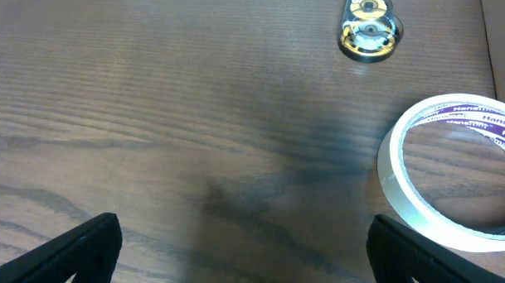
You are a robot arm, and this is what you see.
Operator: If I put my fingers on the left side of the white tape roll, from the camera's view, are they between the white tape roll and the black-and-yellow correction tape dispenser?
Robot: Yes
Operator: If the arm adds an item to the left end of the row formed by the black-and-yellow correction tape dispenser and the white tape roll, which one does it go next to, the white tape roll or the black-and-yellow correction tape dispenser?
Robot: The black-and-yellow correction tape dispenser
